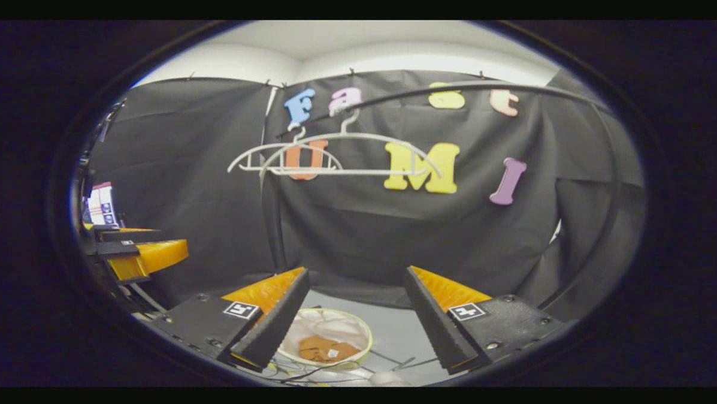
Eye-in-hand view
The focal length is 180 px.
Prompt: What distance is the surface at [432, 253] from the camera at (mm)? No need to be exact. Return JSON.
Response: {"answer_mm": 890}

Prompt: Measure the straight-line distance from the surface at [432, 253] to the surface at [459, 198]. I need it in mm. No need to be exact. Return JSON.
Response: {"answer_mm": 371}

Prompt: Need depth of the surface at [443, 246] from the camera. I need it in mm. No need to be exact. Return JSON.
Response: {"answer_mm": 853}

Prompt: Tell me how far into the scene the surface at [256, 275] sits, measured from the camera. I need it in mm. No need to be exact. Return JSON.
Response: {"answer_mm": 1066}

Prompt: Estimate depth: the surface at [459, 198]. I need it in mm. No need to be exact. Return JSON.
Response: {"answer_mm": 756}

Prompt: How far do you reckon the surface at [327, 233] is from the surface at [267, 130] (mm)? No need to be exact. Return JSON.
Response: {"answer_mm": 853}

